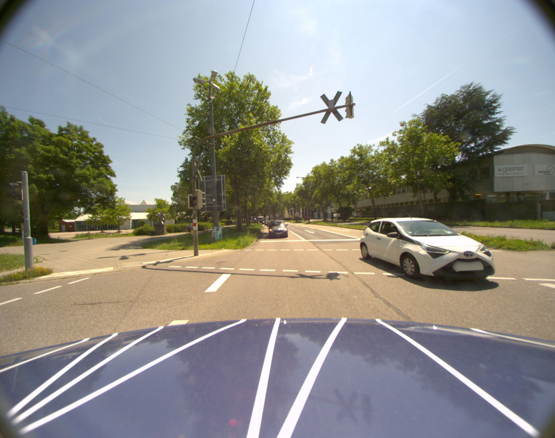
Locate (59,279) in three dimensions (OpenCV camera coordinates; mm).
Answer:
(-6908, 1845, 6154)

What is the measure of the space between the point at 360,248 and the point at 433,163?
22.8 metres

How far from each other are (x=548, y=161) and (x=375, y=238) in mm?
38451

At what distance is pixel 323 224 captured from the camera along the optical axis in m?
35.6

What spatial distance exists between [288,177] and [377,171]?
1812 cm

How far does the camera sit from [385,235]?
580 cm

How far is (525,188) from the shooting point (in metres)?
25.1

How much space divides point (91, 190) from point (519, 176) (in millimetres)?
54044

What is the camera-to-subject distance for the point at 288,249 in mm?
11149

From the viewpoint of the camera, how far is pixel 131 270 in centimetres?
705

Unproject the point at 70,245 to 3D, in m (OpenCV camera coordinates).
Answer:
(-17.82, 2.07, 16.65)

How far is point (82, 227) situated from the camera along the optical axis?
71.6 meters

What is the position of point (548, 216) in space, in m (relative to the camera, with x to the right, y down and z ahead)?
(29.85, -0.52, 21.52)

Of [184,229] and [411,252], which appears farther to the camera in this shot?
[184,229]

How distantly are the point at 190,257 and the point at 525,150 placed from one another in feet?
135

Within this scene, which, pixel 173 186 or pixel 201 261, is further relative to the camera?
pixel 173 186

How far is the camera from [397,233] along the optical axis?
6698 millimetres

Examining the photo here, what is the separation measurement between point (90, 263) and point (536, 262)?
55.0ft

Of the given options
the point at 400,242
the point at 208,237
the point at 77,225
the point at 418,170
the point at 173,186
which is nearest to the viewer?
the point at 400,242

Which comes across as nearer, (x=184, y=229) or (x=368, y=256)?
(x=368, y=256)

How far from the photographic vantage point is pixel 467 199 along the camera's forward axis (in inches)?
965

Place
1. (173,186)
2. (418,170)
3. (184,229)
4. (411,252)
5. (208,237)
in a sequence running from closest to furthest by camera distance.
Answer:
(411,252) → (208,237) → (418,170) → (184,229) → (173,186)

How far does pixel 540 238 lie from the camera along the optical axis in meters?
10.8
